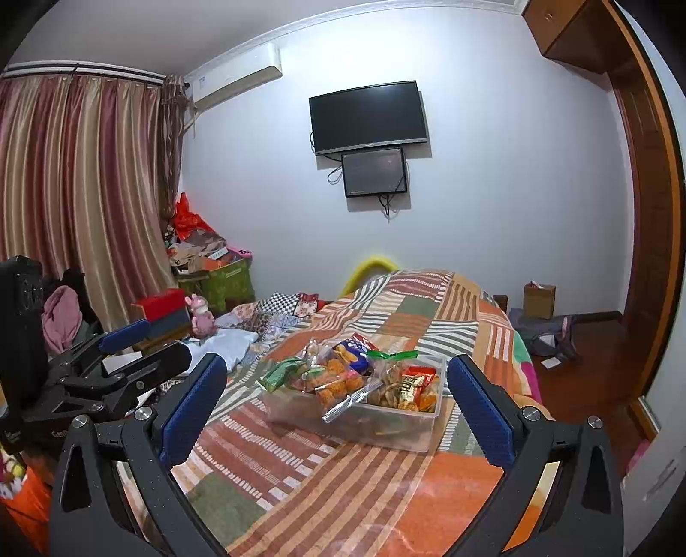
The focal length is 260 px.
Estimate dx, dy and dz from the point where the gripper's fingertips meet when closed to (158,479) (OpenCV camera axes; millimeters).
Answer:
(-41, 8, -92)

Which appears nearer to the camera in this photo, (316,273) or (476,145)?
(476,145)

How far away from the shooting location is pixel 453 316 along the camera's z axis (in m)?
0.644

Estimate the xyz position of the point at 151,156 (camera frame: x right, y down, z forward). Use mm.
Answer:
(-1479, -1031, 1579)

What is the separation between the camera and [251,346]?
997mm

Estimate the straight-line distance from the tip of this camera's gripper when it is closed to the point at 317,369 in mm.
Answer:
233

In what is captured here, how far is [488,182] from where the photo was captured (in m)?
1.357

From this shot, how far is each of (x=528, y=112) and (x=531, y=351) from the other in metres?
1.513

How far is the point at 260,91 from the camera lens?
1.576m

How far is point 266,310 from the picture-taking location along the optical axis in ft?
4.136

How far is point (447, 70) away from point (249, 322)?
1.951 metres

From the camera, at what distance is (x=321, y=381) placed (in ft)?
1.046

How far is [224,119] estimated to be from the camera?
5.663 feet

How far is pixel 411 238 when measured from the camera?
1.632m

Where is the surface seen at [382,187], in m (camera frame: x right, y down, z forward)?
(0.287, -0.583, 1.517)

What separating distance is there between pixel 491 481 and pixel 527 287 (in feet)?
4.623

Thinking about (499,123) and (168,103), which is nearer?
(499,123)

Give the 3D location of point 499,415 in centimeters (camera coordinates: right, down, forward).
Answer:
(5.3, 4.2, 6.6)

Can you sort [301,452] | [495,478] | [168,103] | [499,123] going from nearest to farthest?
[495,478]
[301,452]
[499,123]
[168,103]

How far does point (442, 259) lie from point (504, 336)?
115.5 cm

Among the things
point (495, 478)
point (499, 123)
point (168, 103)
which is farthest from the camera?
point (168, 103)

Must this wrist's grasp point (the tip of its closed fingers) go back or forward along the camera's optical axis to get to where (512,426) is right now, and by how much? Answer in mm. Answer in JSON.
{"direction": "back", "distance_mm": 71}

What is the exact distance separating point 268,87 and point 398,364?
2.085 meters

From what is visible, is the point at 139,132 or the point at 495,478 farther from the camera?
the point at 139,132

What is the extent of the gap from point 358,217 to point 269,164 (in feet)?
2.530

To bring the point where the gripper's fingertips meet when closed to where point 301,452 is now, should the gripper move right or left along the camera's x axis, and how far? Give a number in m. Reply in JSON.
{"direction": "left", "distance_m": 0.047}

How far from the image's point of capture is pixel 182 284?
5.550 ft
